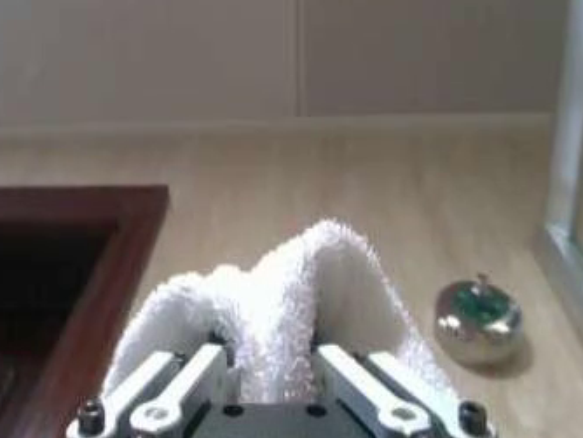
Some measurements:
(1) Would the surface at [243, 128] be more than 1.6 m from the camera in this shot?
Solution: no
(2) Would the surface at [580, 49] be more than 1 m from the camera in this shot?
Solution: no
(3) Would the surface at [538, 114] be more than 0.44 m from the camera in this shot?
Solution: yes
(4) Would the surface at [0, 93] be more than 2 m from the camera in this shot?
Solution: no
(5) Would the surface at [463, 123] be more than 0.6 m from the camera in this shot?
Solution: yes
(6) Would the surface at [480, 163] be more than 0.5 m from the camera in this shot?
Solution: yes
